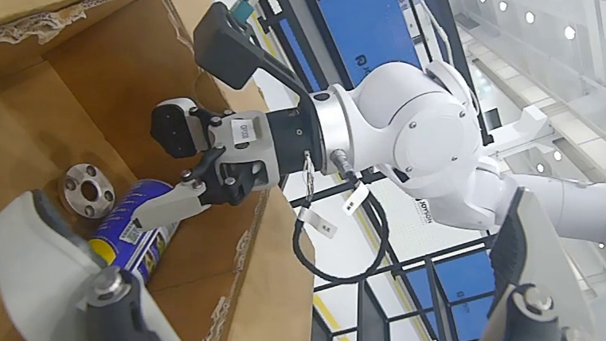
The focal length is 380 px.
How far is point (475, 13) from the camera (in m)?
6.331
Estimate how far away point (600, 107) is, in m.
5.021
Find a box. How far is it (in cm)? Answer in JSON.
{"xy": [13, 42], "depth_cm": 19.4}
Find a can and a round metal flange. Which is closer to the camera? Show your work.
Can: at (119, 241), depth ≈ 32.7 cm
Round metal flange: at (87, 194), depth ≈ 36.6 cm
Compare the depths: 32.7 < 36.6
Closer to the camera: can
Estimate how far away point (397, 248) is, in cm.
368.5
